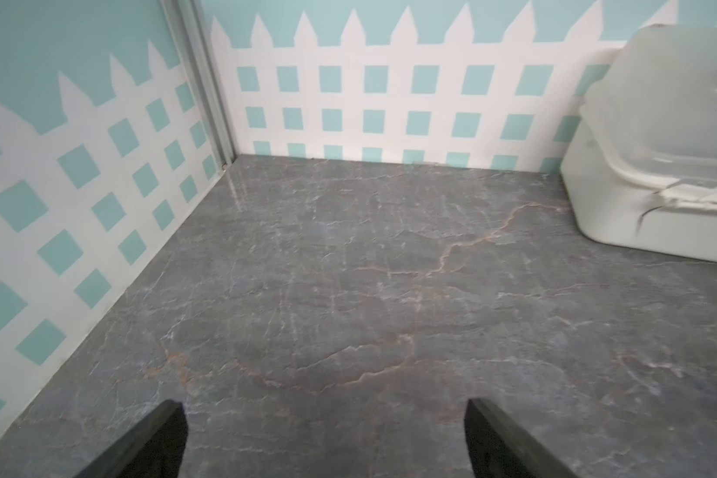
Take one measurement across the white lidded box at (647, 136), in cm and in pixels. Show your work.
Physical size ≈ 19.0 cm
Edges: (647, 27), (647, 250)
Size in pixels = 250 − 27 = 223 px
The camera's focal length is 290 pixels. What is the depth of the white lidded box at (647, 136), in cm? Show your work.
Depth = focal length × physical size / size in pixels = 290 × 19.0 / 223 = 24.7 cm
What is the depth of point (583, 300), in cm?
23.6
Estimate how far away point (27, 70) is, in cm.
24.3
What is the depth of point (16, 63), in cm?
23.6
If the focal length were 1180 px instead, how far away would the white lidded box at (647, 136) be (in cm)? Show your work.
Depth = focal length × physical size / size in pixels = 1180 × 19.0 / 223 = 100.5 cm
